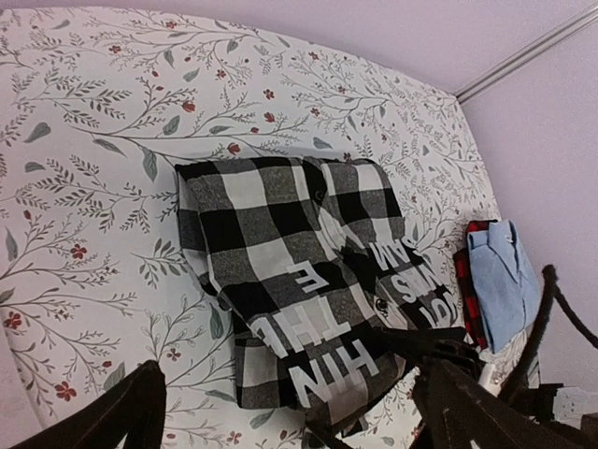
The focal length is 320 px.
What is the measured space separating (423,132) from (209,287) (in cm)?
51.3

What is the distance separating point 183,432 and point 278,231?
216 mm

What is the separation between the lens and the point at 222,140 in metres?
0.350

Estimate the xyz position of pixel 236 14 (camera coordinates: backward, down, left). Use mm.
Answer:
(-420, -319, 92)

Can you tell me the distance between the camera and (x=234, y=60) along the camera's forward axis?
0.397 m

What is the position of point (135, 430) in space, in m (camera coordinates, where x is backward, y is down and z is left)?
(-0.074, 0.064, 0.049)

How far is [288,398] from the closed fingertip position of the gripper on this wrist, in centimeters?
22.7

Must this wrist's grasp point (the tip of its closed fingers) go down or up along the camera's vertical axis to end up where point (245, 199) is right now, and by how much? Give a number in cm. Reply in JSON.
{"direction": "up", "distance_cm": 7.1}

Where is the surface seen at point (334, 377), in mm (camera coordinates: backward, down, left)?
(-222, 120, -29)

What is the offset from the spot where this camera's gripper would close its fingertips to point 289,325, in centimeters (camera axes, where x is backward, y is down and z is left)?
(-14.3, 2.9, 0.6)

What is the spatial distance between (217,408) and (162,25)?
46.4 centimetres

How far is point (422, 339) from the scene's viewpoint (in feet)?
0.724

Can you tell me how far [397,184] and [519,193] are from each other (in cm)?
45.9

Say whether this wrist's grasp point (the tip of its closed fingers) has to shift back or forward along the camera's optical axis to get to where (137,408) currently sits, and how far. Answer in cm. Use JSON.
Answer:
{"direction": "back", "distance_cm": 2.1}

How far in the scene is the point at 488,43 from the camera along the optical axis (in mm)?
568

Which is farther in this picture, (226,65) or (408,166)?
(408,166)

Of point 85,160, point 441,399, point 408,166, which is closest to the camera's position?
point 441,399

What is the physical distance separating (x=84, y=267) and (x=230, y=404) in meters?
0.186

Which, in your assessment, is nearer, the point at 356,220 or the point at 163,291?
the point at 163,291

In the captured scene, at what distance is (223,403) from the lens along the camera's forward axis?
0.869ft

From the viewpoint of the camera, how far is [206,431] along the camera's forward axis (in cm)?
24.7

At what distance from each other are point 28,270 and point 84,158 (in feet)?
0.398

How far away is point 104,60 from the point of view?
29.8 cm

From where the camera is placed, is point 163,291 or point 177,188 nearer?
point 163,291

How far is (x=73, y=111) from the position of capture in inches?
10.49

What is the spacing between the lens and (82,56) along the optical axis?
28.4 centimetres

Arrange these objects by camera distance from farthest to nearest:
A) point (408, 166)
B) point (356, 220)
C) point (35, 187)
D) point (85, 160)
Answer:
1. point (408, 166)
2. point (356, 220)
3. point (85, 160)
4. point (35, 187)
